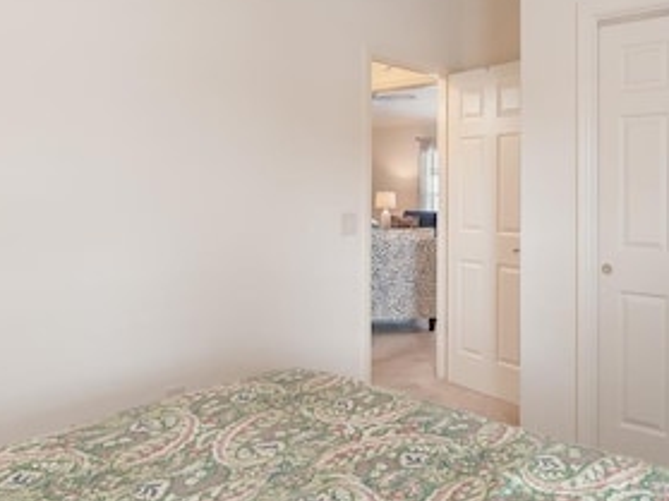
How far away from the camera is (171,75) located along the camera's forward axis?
2.49 m

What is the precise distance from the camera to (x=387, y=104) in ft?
26.6

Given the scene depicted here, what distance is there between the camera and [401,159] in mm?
9179

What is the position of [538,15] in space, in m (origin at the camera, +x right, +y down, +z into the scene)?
(0.90, -1.02, 2.50)

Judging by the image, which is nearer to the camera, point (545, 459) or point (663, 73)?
point (545, 459)

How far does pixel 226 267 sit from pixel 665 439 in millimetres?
1919

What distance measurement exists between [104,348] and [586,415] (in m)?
1.91

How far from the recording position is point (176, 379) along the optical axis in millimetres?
2597

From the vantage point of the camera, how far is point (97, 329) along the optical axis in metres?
2.41

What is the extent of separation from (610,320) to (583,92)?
954 mm

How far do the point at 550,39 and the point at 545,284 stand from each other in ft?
3.47

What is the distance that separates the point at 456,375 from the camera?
12.4 feet

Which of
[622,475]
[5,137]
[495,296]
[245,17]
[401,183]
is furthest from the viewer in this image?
[401,183]

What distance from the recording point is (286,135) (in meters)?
2.84

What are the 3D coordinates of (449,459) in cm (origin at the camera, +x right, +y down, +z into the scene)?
(25, 43, 130)

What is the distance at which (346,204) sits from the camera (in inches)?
122

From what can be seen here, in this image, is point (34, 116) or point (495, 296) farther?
point (495, 296)

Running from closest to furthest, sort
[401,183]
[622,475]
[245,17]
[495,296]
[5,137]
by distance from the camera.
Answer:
[622,475], [5,137], [245,17], [495,296], [401,183]

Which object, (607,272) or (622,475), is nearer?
(622,475)

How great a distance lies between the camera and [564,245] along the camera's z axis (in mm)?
2503

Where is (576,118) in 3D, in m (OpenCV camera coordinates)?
(1.03, -0.55, 2.42)

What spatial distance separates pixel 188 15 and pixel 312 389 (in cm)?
158

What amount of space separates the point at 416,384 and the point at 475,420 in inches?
91.9
